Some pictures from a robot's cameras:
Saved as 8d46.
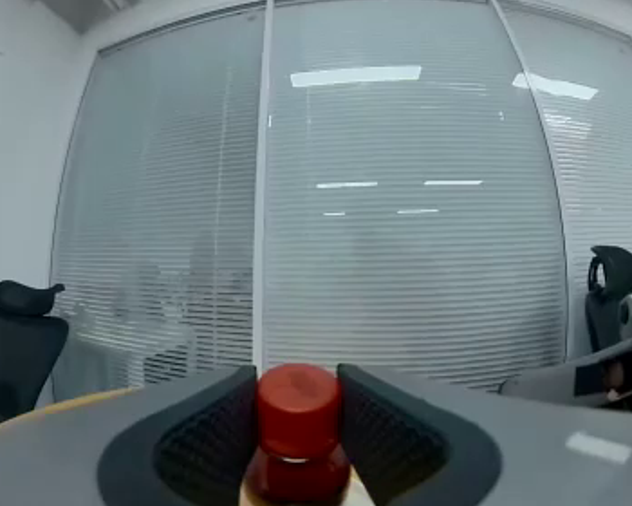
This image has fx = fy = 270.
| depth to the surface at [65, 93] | 108.8 cm |
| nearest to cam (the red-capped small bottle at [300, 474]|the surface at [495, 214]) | The red-capped small bottle at [300, 474] |
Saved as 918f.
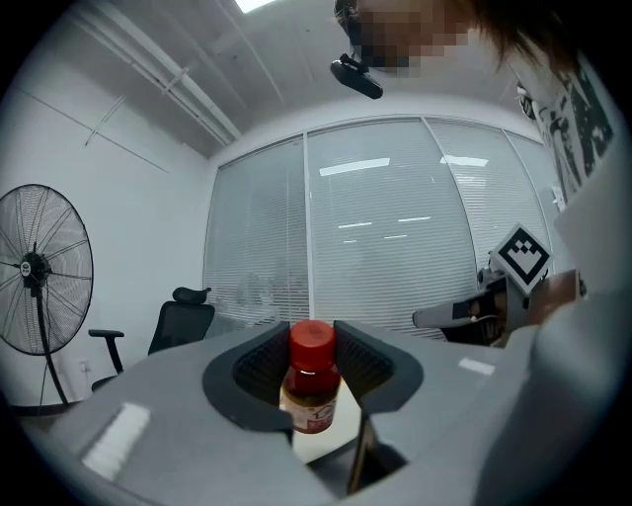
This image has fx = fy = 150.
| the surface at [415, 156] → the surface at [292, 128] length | 117.5 cm |
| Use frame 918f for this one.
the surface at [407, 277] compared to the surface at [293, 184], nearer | The surface at [407, 277] |
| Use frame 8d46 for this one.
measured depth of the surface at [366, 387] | 9.2 cm |
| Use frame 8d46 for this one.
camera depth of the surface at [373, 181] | 91.5 cm |
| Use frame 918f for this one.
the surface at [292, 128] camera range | 125.0 cm |
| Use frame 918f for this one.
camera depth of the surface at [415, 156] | 90.4 cm |
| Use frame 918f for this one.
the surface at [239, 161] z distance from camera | 138.4 cm |
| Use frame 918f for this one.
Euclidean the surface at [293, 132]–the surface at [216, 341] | 169.3 cm |
